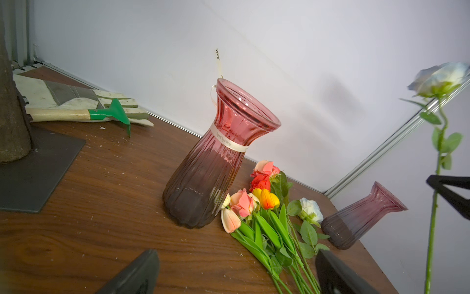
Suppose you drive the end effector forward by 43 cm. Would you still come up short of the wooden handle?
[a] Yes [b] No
b
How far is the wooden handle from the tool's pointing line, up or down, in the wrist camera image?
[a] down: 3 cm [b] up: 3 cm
b
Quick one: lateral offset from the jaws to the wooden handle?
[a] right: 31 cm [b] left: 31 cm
b
